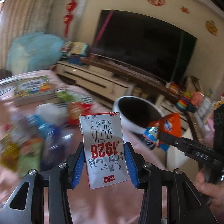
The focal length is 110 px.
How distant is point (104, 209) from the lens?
0.127 meters

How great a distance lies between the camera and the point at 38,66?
110.0cm

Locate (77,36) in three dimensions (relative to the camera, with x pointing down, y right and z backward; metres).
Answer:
(-1.262, -0.537, -1.344)

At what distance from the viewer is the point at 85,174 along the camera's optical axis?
6.91 inches

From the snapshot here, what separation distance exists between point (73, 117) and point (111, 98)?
101.9 cm

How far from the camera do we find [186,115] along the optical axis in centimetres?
77.7

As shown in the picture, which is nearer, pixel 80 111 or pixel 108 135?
pixel 108 135

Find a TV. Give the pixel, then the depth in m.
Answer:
(145, 44), 0.983 m

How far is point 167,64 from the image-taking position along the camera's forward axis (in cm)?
96.9

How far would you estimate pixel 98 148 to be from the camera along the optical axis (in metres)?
0.102

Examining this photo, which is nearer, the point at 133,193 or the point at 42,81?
the point at 133,193

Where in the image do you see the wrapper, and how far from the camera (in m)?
(165, 127), 0.189 m

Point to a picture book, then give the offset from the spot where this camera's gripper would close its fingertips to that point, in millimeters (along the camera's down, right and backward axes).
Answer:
(33,89), offset (-128, -273, -171)

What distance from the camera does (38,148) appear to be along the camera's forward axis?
0.153m

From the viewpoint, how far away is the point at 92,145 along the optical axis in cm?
10.1

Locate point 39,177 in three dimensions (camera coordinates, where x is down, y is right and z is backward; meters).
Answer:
(0.050, -0.055, -0.055)

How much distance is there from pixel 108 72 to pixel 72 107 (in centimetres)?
101.2

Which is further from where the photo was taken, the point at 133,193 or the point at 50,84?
the point at 50,84

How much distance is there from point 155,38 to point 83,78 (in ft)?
3.326

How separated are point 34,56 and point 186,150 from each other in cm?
169.7
